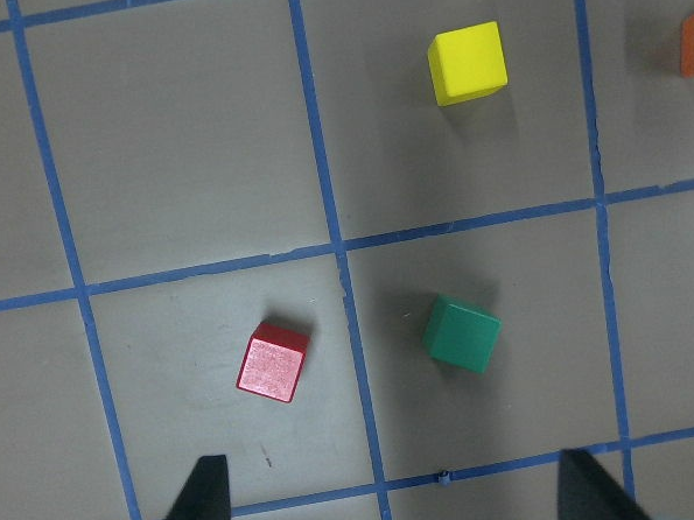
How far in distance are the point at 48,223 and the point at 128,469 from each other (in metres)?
0.243

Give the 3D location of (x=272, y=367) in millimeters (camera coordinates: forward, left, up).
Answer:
(457, 63, -91)

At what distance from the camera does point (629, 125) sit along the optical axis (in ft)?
1.568

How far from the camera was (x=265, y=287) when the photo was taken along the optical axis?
49.7 centimetres

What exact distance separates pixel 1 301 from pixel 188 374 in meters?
0.179

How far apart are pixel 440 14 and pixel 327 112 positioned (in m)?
0.125

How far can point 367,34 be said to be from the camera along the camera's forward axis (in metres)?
0.463

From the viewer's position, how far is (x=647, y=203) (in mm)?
488

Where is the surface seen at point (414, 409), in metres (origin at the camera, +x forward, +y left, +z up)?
(0.515, -0.064, -0.142)

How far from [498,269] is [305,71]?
0.245 meters

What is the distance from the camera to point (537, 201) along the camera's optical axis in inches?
19.19

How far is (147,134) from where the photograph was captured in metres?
0.474

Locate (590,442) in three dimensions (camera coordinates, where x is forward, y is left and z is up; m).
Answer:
(0.521, -0.236, -0.177)

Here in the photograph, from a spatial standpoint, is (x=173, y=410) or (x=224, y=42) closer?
(x=224, y=42)

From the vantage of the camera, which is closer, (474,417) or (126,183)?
(126,183)

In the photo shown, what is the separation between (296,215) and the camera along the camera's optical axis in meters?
0.487

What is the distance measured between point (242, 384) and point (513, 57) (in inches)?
14.23

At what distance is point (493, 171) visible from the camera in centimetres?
48.3

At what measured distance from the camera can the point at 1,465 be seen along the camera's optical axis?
0.517m

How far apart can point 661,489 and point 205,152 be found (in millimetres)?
541

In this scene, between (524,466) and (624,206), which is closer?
(624,206)
